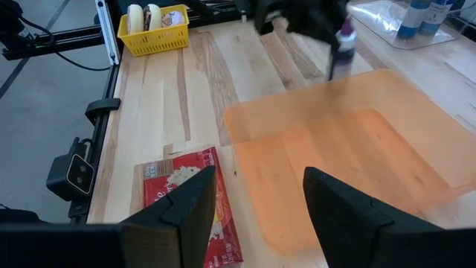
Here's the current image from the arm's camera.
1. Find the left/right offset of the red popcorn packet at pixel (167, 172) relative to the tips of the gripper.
Best guess: 11 centimeters left.
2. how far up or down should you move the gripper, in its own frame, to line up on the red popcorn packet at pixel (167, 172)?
It's 11 centimeters down.
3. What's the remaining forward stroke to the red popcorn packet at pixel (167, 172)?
19 centimeters from the fingertips.
